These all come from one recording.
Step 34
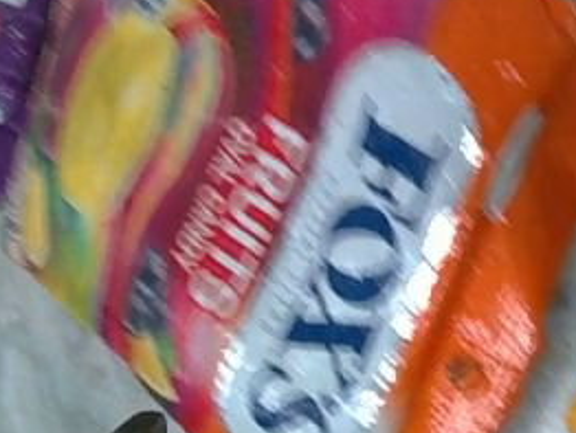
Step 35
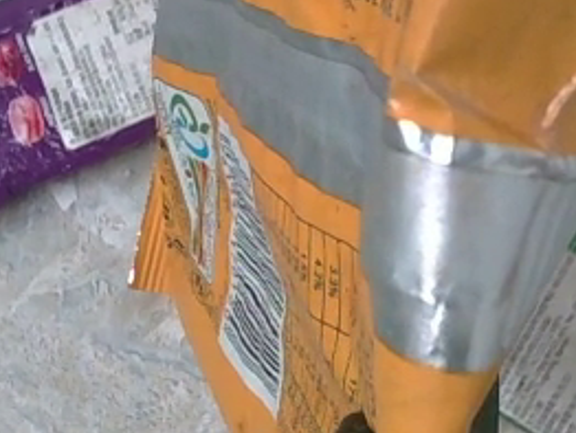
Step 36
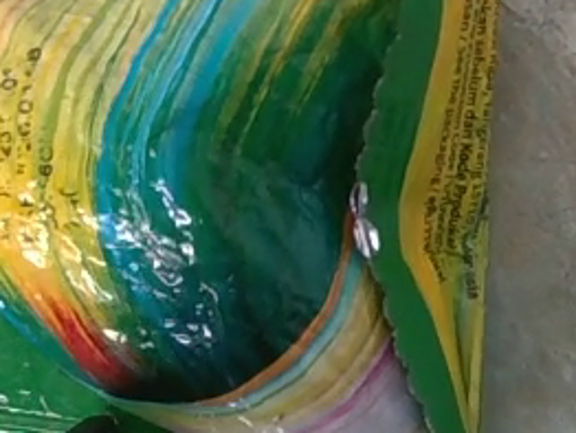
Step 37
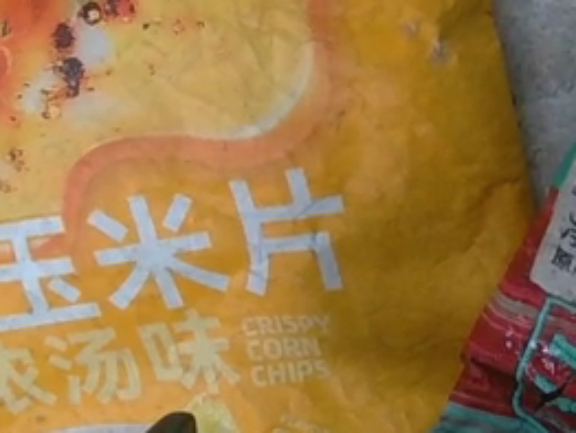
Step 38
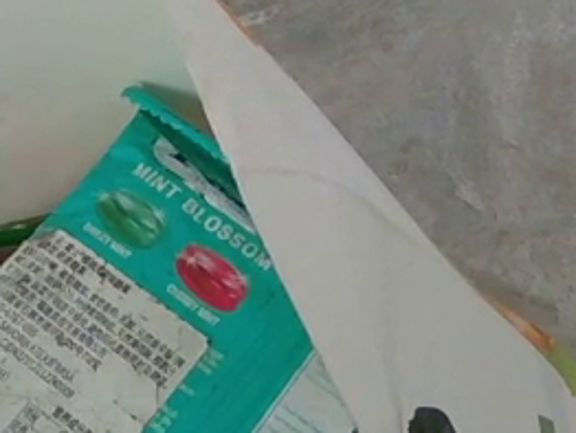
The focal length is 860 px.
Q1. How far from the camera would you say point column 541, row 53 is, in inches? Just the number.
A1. 14.0

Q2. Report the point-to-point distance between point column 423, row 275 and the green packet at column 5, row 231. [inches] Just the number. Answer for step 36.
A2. 1.7

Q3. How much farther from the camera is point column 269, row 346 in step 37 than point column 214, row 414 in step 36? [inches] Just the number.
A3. 1.0

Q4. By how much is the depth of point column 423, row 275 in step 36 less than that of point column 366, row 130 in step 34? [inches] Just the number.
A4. 3.2

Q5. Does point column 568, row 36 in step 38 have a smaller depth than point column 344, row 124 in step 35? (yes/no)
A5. No

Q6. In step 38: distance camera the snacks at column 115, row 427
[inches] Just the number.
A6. 7.3

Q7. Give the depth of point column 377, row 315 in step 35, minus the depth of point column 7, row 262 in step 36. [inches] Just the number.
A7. -1.0

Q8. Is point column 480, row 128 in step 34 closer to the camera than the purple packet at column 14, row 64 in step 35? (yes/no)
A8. Yes

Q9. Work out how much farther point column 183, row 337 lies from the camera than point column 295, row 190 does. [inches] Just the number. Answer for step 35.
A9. 6.9

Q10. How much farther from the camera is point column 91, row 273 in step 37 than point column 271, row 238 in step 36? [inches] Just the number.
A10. 1.5

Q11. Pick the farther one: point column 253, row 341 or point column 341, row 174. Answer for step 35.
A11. point column 253, row 341

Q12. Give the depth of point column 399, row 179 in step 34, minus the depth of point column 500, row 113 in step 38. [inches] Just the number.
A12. -7.6

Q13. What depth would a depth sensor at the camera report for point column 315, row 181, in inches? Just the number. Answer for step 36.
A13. 3.3

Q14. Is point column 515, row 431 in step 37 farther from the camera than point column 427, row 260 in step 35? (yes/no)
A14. Yes

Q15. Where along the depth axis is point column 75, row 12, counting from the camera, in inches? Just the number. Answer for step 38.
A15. 7.5

